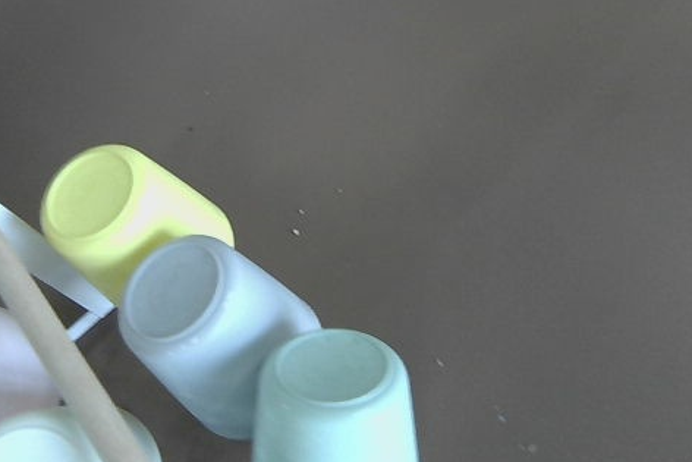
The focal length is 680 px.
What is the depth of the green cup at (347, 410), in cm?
25.6
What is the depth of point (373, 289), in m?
0.425
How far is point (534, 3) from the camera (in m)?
0.510
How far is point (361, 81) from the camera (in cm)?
50.3
